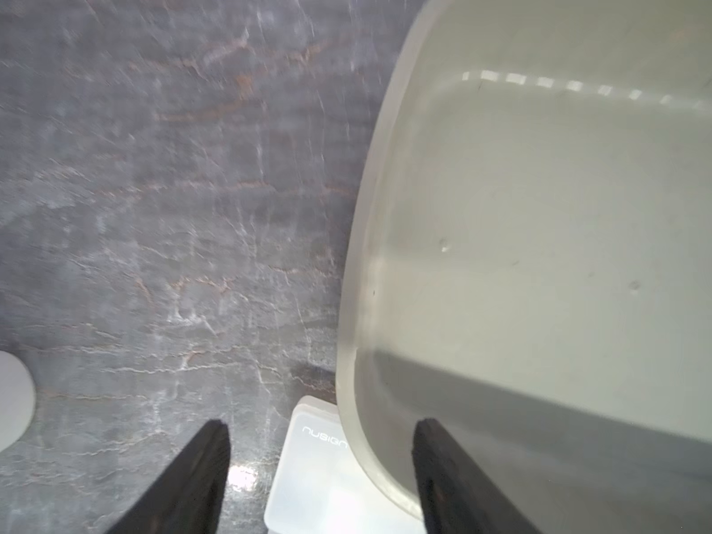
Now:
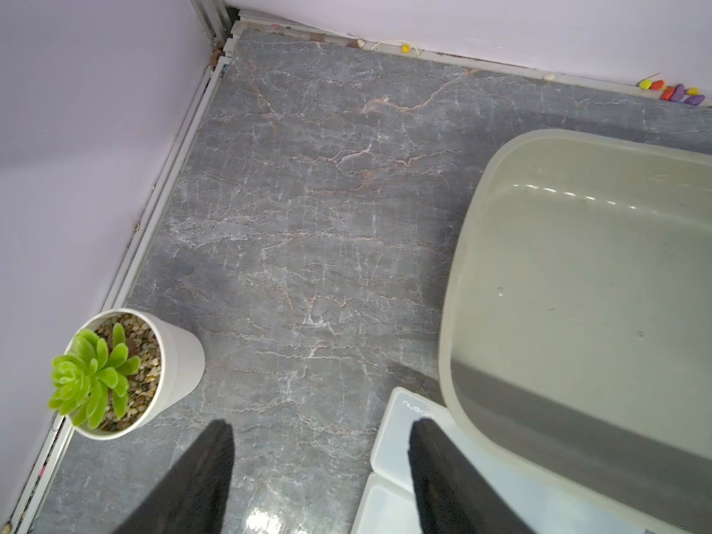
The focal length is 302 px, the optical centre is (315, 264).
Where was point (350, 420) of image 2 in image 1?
[243, 449]
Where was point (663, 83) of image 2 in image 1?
out of view
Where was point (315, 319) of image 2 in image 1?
[185, 314]
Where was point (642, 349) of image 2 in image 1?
[636, 306]
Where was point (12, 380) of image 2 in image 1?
out of view
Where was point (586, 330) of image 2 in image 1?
[561, 288]
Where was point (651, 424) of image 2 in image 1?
[643, 407]
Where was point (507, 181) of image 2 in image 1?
[452, 70]
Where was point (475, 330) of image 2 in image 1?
[409, 305]
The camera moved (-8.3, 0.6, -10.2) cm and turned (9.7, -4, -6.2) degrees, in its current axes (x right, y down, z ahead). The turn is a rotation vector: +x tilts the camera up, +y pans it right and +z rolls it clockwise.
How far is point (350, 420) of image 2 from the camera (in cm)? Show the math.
In image 1: (243, 449)
Lens distortion: small, but non-square pixels can throw off triangulation
Depth by eye ~ 28.7 cm
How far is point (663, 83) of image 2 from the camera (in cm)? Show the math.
In image 1: out of view, so can't triangulate
Depth by eye ~ 33.5 cm
